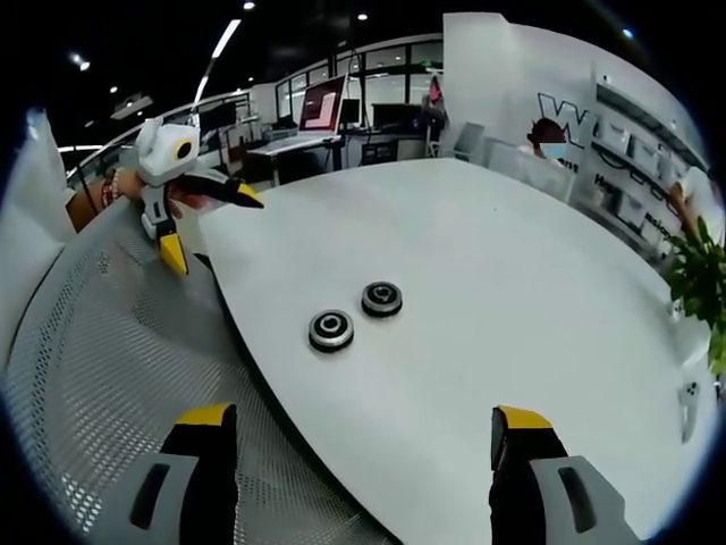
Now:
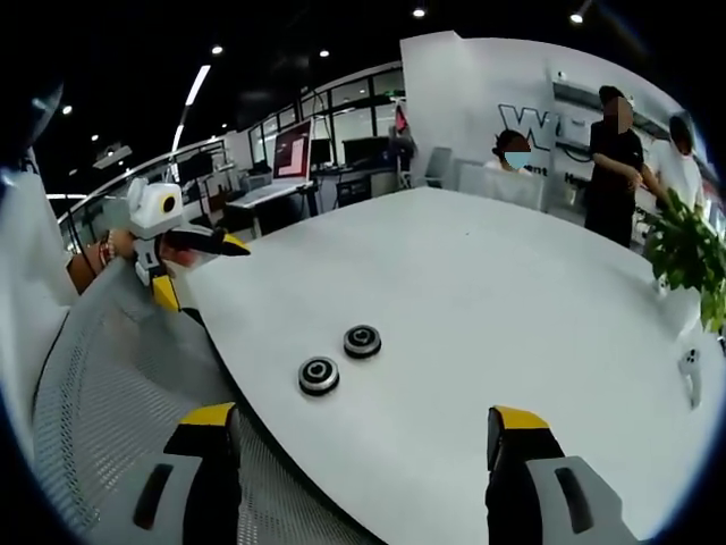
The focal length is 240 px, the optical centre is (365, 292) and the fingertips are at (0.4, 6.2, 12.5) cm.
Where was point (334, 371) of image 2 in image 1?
[348, 328]
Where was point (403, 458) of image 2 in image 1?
[413, 433]
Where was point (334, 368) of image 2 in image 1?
[349, 324]
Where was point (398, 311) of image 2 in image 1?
[422, 273]
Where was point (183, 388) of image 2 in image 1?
[184, 337]
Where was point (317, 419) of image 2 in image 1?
[324, 379]
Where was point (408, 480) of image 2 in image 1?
[415, 460]
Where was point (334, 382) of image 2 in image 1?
[348, 339]
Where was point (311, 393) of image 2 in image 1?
[321, 349]
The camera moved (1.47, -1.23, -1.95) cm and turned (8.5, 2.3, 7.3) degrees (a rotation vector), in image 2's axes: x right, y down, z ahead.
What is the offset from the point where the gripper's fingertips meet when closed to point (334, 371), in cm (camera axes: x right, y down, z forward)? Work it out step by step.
Match in image 1: (348, 328)
Lens distortion: too large to triangulate
Depth by eye ~ 23.4 cm
Right of the camera ~ -3.2 cm
Down from the camera ~ 8.1 cm
From the fingertips = (right, down, depth) - fingertips = (-3.2, 8.1, 23.4) - (0.4, 6.2, 12.5) = (-3.6, 1.9, 10.9) cm
Would the fingertips close on that exact spot? no
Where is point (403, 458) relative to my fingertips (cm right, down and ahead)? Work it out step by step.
Match in image 1: (413, 433)
Lens distortion: too large to triangulate
Depth by eye ~ 16.9 cm
Right of the camera ~ 3.2 cm
Down from the camera ~ 14.2 cm
From the fingertips = (right, down, depth) - fingertips = (3.2, 14.2, 16.9) - (0.4, 6.2, 12.5) = (2.8, 8.0, 4.4) cm
Would the fingertips close on that exact spot? no
